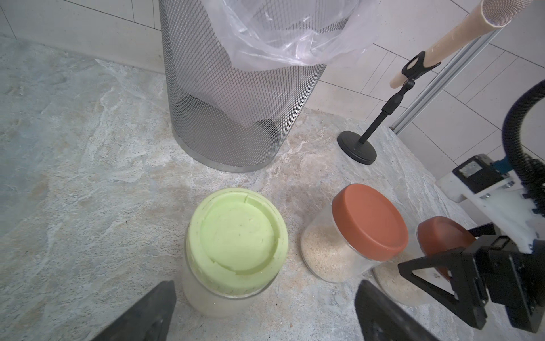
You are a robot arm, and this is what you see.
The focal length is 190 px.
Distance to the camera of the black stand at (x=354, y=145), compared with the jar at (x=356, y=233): farther.
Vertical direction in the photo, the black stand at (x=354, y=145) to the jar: down.
